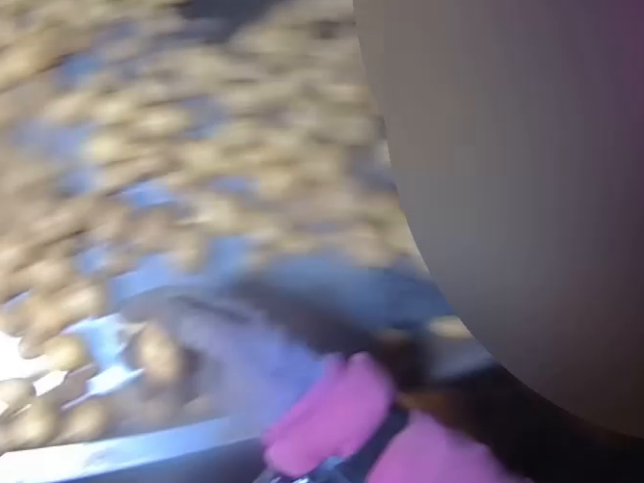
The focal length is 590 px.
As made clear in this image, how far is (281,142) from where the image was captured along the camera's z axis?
1.820 feet

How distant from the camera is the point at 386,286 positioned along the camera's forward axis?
55.7cm

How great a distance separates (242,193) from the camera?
21.31 inches

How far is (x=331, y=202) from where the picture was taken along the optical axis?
559 mm

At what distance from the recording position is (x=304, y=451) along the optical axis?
0.356 m

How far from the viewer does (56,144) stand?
0.502 m

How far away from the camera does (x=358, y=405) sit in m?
0.347
